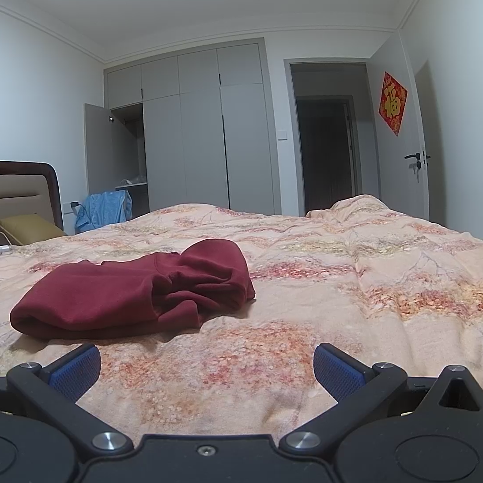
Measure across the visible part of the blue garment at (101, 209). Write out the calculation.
True size: about 53.3 cm
Endpoints: (76, 216), (131, 202)
Size in pixels = sqrt((131 - 76)^2 + (216 - 202)^2) = 57 px
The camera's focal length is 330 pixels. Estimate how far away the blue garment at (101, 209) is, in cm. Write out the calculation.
Distance = focal length * true size / size in pixels = 330 * 53.3 / 57 = 308.6 cm
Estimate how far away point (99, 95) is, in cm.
315.2
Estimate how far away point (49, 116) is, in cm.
246.1
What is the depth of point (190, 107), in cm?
305.0
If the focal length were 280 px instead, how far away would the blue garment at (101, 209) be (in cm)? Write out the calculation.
Distance = focal length * true size / size in pixels = 280 * 53.3 / 57 = 261.8 cm
